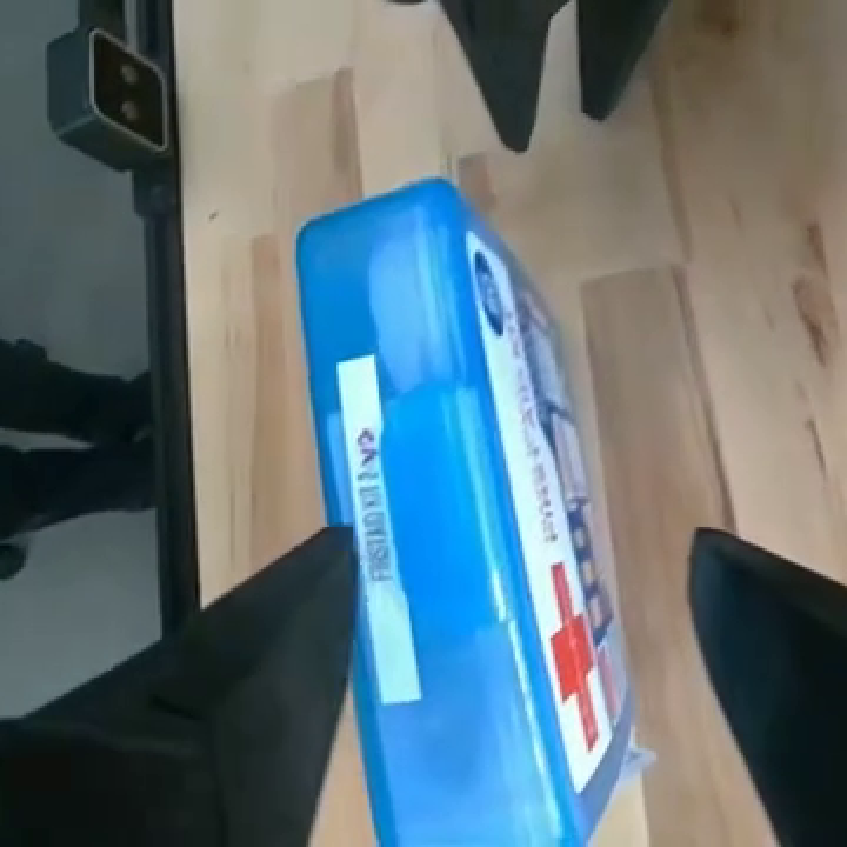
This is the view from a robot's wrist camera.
The sideways correction needed to align the end effector with the blue box at x=471, y=542 is 9mm left.
Depth-wise, along the approach, the blue box at x=471, y=542 lies in front of the fingers by 44mm.
